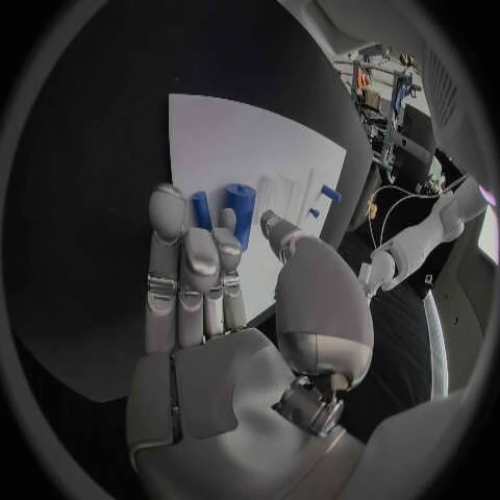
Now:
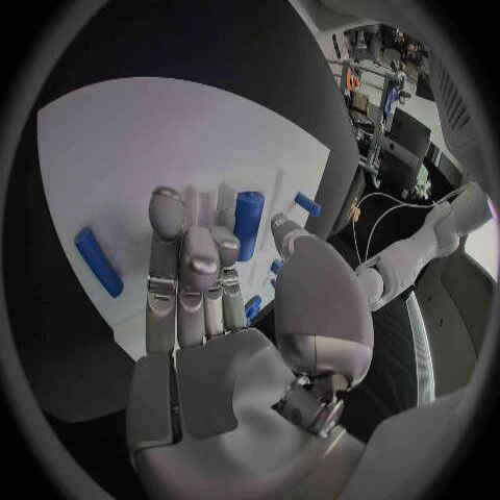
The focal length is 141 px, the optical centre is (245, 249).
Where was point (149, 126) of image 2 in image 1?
[244, 134]
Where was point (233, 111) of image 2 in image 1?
[287, 129]
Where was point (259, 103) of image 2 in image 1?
[300, 123]
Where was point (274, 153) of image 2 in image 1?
[308, 156]
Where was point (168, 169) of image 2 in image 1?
[251, 163]
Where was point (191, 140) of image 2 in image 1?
[265, 146]
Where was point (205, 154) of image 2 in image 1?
[271, 156]
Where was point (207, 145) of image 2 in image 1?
[273, 150]
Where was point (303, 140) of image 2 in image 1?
[326, 145]
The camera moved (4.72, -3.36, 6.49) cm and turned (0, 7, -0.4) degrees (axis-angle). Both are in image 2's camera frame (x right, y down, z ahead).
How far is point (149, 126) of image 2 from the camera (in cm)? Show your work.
Same point in image 1: (244, 134)
Lens distortion: too large to triangulate
Estimated depth ≈ 6.7 cm
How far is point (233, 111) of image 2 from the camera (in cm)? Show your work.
Same point in image 1: (287, 129)
Lens distortion: too large to triangulate
Estimated depth ≈ 9.9 cm
